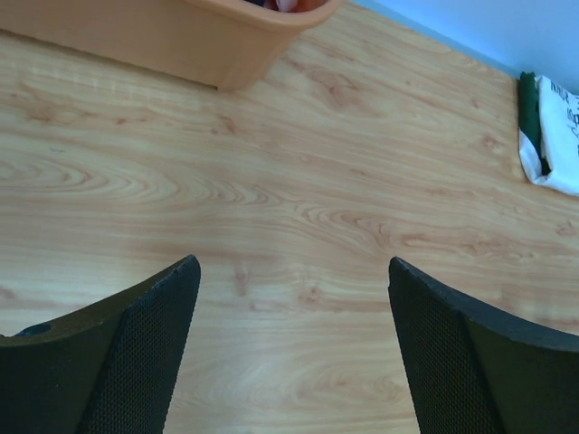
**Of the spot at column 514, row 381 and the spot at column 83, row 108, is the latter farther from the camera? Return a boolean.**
True

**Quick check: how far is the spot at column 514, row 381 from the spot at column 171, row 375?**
10.0 cm.

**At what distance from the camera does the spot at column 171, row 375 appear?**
11.7 cm.

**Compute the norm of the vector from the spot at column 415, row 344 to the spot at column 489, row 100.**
64.1 cm.

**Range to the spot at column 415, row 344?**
11.6 cm.

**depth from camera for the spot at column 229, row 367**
37.2 cm.

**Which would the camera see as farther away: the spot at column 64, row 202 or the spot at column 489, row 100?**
The spot at column 489, row 100.

